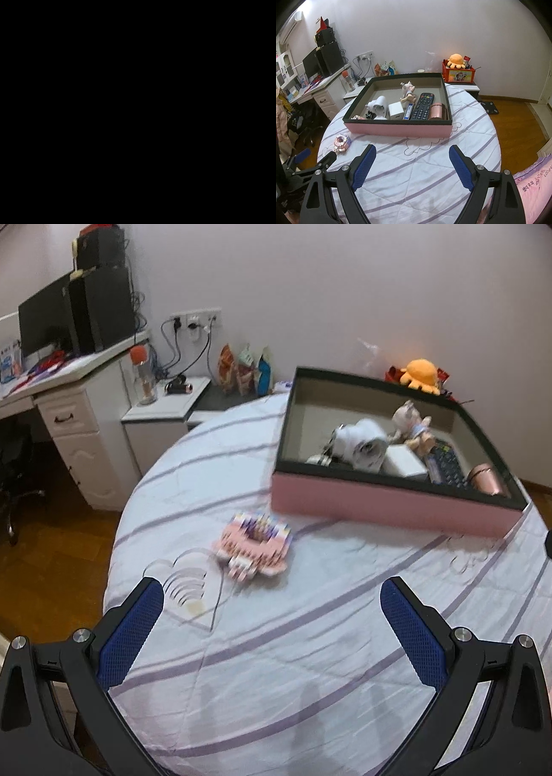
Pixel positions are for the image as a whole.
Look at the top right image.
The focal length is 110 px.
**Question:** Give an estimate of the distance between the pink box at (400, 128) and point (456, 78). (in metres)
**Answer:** 0.976 m.

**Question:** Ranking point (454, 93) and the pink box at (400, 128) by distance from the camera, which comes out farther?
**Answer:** Point (454, 93).

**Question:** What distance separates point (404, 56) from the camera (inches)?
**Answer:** 41.2 in.

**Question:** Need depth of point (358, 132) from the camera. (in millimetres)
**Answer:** 276 mm.

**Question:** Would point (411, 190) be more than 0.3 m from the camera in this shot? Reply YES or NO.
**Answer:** NO.

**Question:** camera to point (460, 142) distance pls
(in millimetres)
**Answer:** 227 mm.

